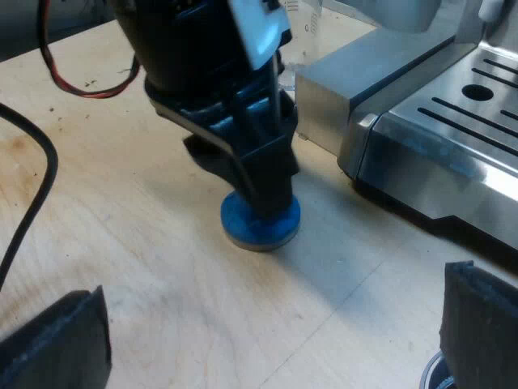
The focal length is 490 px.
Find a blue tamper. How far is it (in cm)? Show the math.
Location: (261, 227)
Edges: (221, 219), (299, 224)
Apparent span = sqrt((299 - 221)**2 + (224 - 219)**2) = 78 px
Physical span ~ 4.8 cm
Depth = focal length * physical span / apparent span = 490 * 4.8 / 78 = 30.2 cm
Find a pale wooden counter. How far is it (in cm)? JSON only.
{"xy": [121, 211], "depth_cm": 33.0}
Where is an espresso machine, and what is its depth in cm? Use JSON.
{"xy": [421, 130], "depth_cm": 28.8}
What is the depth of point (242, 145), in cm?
21.2
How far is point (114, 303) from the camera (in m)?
0.28
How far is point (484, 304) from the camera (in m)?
0.09
